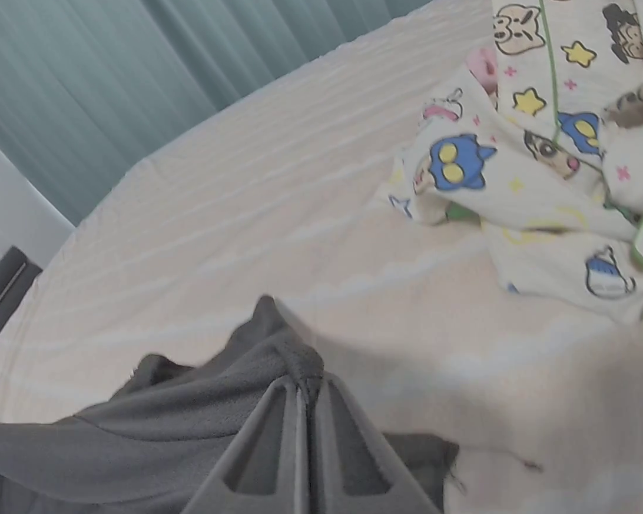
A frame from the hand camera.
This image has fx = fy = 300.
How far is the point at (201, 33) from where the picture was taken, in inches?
Approx. 43.5 in

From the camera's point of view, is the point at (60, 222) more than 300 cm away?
No

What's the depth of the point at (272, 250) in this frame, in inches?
Approx. 11.5 in

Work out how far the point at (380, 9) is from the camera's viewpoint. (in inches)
Approx. 41.3 in

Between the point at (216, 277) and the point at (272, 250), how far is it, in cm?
Approx. 6.8 cm

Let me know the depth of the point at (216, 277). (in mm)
Approx. 306 mm

